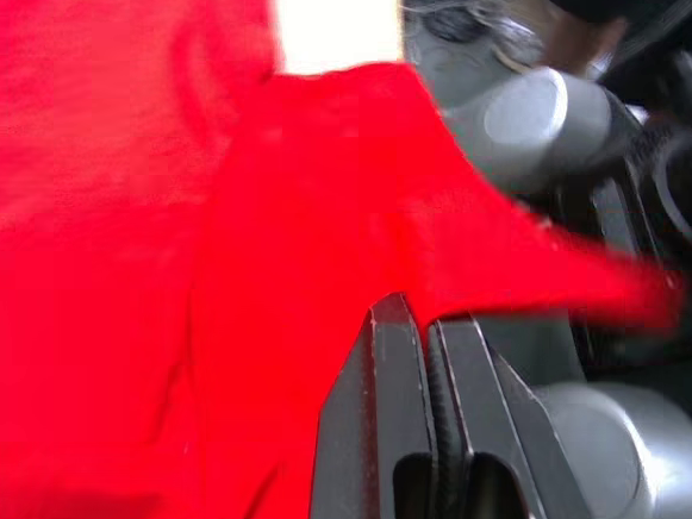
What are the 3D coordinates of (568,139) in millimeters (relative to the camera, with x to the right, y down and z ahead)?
(161, -87, 335)

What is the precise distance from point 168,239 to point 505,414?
0.125m

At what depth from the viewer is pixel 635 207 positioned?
25.6 centimetres

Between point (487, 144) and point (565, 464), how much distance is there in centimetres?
34.6

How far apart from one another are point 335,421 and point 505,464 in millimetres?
22

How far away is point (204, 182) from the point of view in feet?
0.543

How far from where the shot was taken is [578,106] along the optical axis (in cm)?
33.1

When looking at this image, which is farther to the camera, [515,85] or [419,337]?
[515,85]

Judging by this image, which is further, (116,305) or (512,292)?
(116,305)

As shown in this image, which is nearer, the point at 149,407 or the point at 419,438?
the point at 419,438

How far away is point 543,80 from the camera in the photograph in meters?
0.344

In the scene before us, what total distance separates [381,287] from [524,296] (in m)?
0.029

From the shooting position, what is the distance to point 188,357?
0.137 m

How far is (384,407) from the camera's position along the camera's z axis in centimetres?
6.1

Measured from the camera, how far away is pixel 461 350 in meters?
0.069

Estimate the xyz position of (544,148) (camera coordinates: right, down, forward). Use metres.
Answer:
(0.146, -0.082, 0.340)

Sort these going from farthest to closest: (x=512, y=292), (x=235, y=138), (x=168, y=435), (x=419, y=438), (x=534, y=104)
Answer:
(x=534, y=104), (x=235, y=138), (x=168, y=435), (x=512, y=292), (x=419, y=438)

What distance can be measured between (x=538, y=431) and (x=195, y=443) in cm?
9.7

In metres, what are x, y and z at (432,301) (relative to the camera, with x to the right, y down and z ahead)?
(0.014, 0.007, 0.078)

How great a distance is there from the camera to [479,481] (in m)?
0.059

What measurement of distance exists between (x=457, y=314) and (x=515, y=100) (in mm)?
329

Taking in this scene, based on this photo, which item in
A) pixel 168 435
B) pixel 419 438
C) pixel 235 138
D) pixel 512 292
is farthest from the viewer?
pixel 235 138

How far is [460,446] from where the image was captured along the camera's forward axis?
0.059 meters
